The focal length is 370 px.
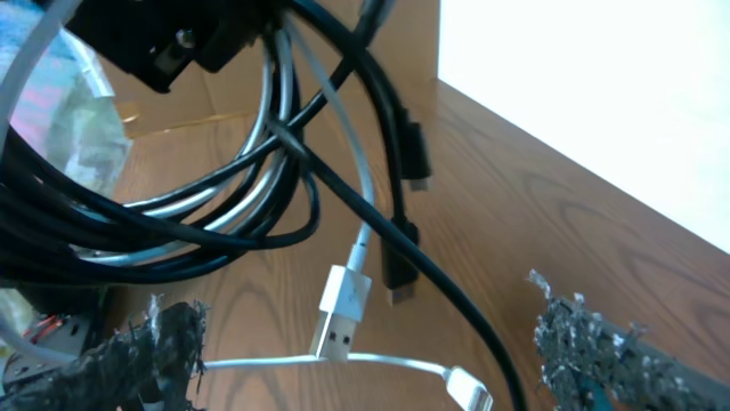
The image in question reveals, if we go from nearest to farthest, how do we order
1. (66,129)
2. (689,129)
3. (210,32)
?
(210,32), (689,129), (66,129)

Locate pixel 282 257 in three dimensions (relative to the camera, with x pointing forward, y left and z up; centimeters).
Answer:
(51.0, 10.9, -7.4)

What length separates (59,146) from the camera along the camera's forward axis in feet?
2.824

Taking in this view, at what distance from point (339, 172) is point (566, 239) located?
14.80 inches

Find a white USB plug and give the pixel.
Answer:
(341, 307)

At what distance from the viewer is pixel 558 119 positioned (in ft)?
2.143

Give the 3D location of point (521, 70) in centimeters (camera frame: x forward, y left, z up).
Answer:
(71.2, -31.0, 25.7)

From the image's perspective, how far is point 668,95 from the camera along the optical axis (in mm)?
467

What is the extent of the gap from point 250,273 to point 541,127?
0.581m

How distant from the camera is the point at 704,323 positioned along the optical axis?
1.230 feet

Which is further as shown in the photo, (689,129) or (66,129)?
(66,129)

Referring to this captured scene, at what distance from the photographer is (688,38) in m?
0.433

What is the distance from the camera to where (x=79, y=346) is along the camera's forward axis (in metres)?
0.385

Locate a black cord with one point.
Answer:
[457,299]

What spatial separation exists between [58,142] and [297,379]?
868mm

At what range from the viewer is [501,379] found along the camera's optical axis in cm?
34.9

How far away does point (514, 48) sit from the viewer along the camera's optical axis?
71.6 cm

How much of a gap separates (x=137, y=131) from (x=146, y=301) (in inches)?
23.25

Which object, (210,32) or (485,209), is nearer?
(210,32)
